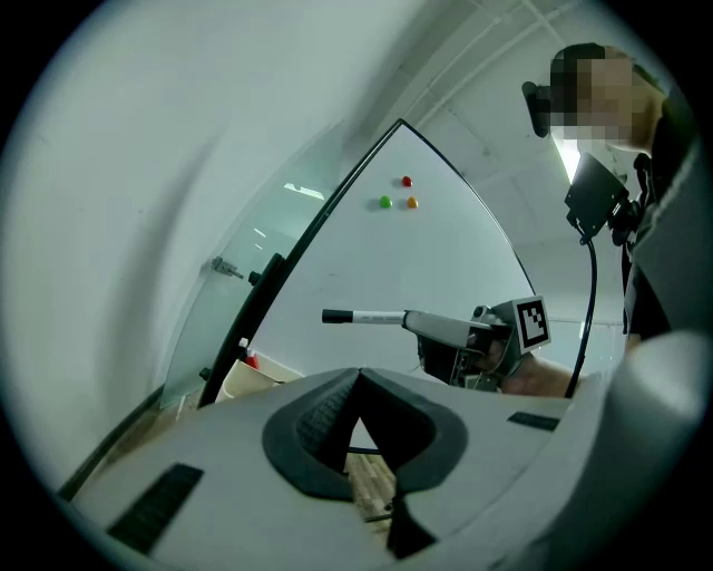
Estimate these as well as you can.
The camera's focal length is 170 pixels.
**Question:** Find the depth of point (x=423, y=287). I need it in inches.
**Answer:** 14.2 in

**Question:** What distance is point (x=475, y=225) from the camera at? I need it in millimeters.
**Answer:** 443 mm

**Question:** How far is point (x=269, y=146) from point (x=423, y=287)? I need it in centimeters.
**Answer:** 85.0 cm

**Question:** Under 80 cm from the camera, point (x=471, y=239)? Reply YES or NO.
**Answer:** YES

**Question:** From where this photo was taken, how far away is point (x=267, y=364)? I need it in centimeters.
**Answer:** 23.5 cm

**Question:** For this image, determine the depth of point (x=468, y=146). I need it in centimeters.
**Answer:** 171.6 cm

